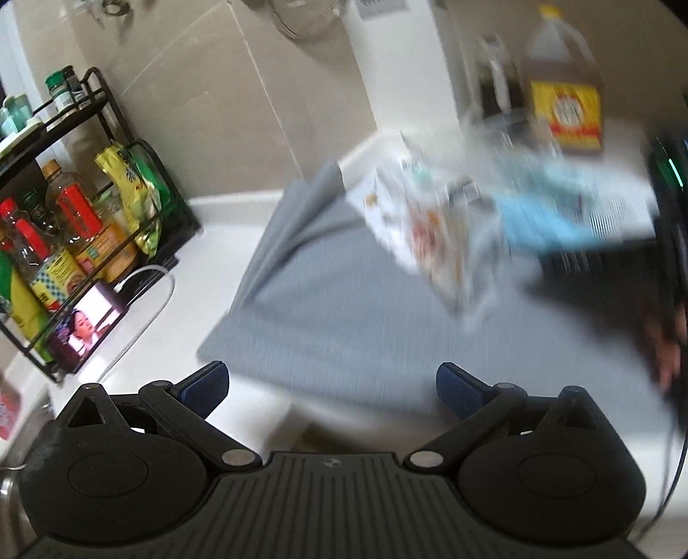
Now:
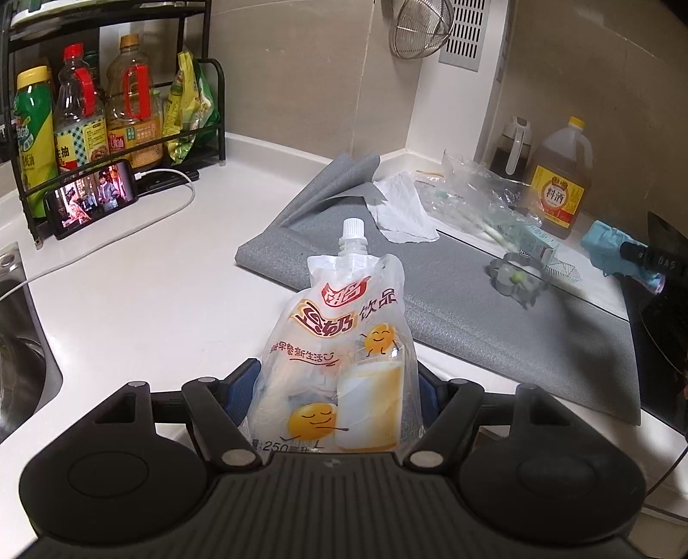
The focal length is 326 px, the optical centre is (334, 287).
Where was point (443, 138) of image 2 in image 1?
[413, 100]
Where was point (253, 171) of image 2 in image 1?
[229, 228]
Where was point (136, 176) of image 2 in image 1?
[117, 289]
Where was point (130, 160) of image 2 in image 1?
[105, 275]
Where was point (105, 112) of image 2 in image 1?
[63, 243]
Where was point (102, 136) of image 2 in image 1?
[69, 268]
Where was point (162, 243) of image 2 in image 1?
[148, 356]
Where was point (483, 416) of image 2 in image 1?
on the gripper
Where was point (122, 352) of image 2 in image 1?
hidden
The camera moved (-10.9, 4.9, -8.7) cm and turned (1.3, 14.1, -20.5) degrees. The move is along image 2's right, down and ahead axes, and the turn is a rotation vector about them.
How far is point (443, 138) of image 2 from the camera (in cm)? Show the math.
Match in image 1: (413, 100)
Lens distortion: too large to triangulate
Depth by eye ≈ 59.6 cm
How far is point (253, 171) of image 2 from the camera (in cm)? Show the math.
Match in image 1: (229, 228)
Lens distortion: too large to triangulate
Depth by eye ≈ 58.2 cm
